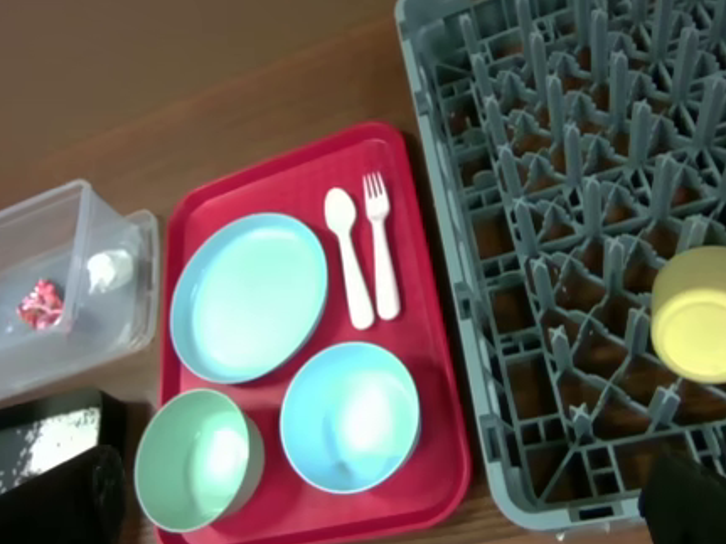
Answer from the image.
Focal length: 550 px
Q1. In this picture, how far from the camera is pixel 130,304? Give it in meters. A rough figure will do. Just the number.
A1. 0.62

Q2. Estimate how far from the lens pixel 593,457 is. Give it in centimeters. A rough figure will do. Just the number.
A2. 39

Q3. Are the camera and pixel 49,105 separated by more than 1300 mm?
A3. no

